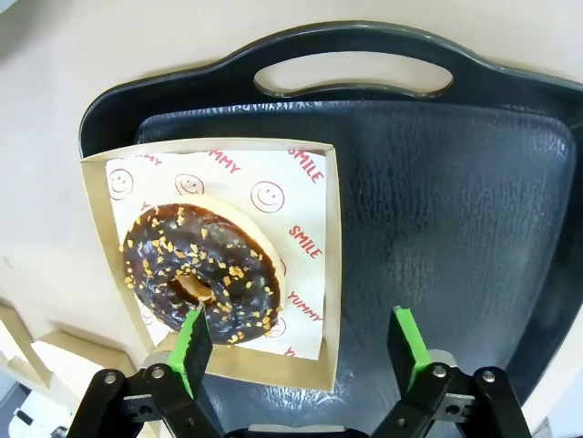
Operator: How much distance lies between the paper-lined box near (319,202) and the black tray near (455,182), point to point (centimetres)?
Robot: That's roughly 6.9 centimetres.
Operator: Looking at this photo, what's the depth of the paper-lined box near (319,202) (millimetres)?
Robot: Looks like 143 millimetres.
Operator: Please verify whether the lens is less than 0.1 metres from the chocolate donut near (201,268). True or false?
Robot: False.
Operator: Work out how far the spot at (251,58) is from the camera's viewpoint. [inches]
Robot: Somewhere near 4.6 inches.
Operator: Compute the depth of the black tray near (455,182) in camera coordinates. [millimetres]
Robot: Maybe 149 millimetres.
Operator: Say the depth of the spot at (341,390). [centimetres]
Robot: Roughly 23.1 centimetres from the viewpoint.
